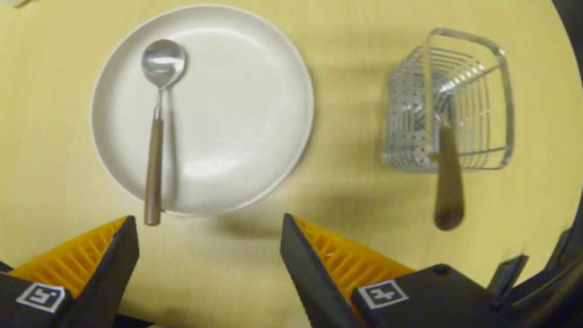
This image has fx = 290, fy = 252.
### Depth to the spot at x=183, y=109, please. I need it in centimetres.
Its depth is about 25.4 centimetres.

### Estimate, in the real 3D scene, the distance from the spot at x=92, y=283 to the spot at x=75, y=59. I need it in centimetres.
They're about 31.7 centimetres apart.

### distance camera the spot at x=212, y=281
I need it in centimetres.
Roughly 25.8 centimetres from the viewpoint.

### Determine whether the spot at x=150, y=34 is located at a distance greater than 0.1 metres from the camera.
Yes

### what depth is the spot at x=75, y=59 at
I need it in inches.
The camera is 10.0 inches from the spot at x=75, y=59.

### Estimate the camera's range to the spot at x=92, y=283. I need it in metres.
Approximately 0.077 metres.

